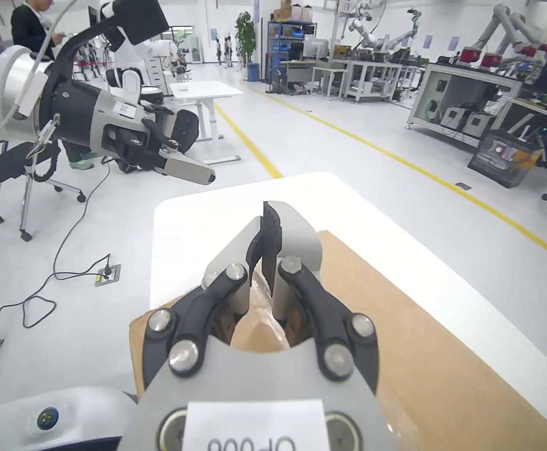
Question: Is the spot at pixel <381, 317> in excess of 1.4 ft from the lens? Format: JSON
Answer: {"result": false}

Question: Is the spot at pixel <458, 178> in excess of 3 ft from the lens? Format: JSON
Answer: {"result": true}

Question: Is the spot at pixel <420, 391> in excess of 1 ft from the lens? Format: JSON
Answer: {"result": false}

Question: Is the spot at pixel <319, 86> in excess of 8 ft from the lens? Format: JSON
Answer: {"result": true}

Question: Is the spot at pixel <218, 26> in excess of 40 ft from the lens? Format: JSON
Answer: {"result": false}

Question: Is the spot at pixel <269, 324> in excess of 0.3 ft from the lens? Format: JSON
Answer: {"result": true}

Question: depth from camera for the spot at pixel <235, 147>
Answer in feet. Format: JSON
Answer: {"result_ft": 7.8}

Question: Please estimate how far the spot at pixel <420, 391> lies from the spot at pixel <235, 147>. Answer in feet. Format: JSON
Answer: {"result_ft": 8.1}

